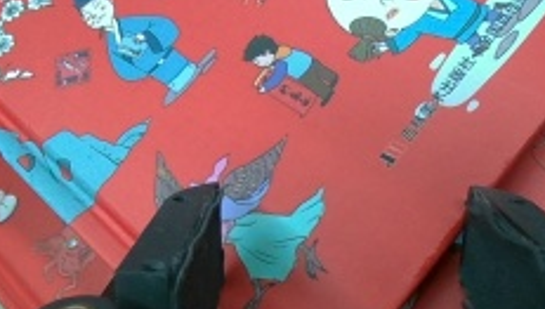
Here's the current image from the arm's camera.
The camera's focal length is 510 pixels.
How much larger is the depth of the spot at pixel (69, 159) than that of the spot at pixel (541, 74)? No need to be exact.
3 centimetres

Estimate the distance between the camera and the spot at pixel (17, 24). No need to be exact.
16 centimetres

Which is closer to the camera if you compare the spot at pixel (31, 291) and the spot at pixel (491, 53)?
The spot at pixel (491, 53)

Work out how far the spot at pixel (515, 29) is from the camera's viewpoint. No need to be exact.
10 centimetres

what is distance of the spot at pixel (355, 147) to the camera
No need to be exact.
10 centimetres

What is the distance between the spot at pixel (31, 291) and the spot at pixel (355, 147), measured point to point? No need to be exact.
11 centimetres

